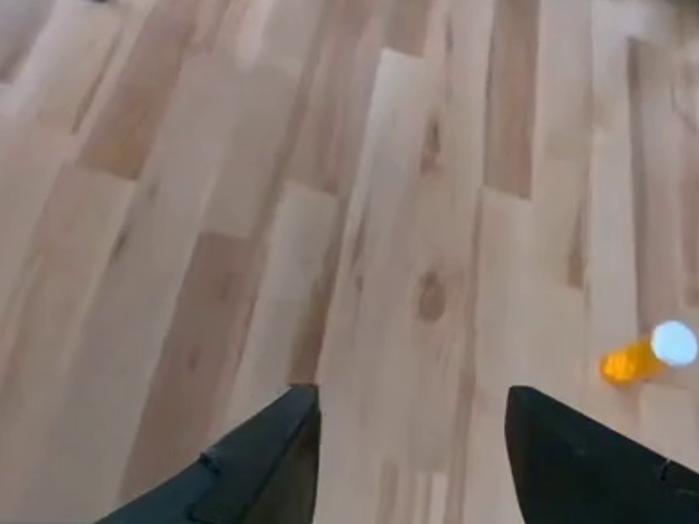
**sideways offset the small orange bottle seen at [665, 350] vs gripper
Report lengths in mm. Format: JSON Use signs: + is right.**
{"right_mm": 164}

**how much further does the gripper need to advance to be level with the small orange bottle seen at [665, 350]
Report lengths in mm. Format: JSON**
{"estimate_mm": 221}

